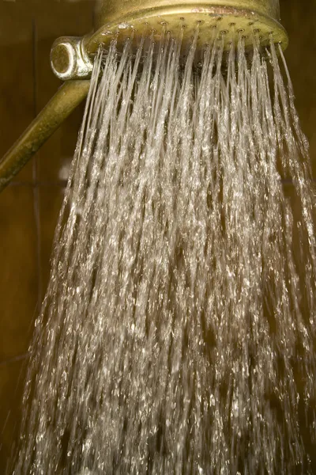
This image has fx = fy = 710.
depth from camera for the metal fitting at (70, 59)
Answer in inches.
14 in
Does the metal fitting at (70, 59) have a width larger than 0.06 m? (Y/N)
N
